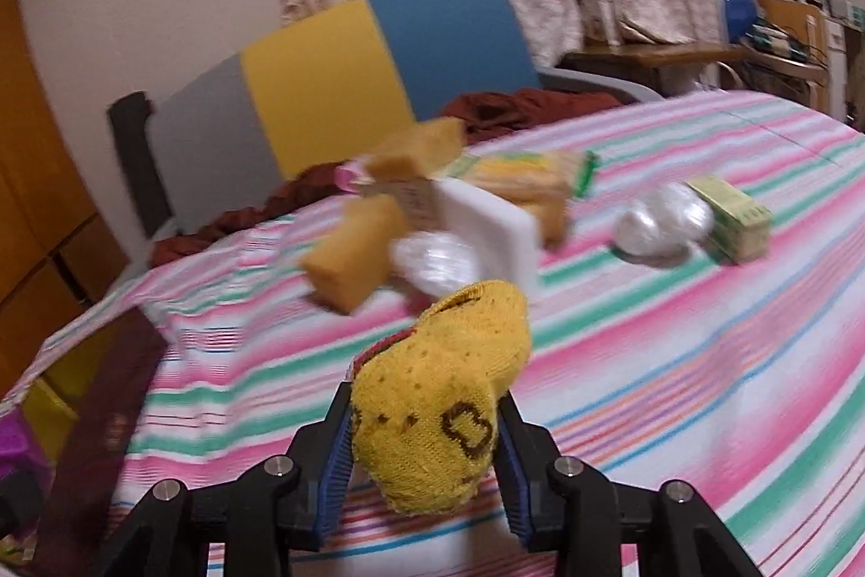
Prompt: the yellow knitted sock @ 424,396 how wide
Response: My estimate is 0.039 meters.

